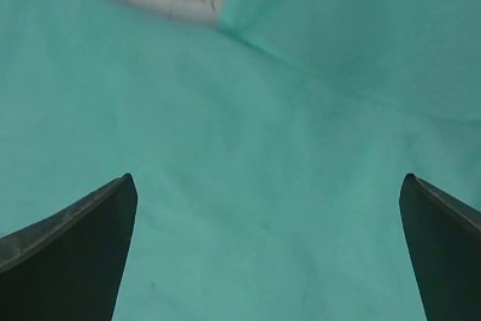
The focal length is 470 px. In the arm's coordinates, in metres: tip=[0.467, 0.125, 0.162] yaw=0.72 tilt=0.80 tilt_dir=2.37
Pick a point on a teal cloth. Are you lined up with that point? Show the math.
Teal cloth: pixel (268, 132)
Going straight down, the gripper lands at: (288, 142)
Offset right in the image ≈ -0.012 m
Offset up in the image ≈ 0.006 m
Image right, in the arm's axes = (cos(yaw), sin(yaw)) = (cos(0.72), sin(0.72)) = (0.752, 0.659)
Image up, in the arm's axes = (-sin(yaw), cos(yaw)) = (-0.659, 0.752)
Move = offset right × image right + offset up × image up = -0.012 × (0.752, 0.659) + 0.006 × (-0.659, 0.752) = (-0.013, -0.003) m
Goal = tip + move = (0.467, 0.125) + (-0.013, -0.003) = (0.454, 0.122) m
Length of the move = √((-0.013)² + (-0.003)²) = 0.013 m
Lined up (within 0.02 m)? 0.013 < 0.02, so yes
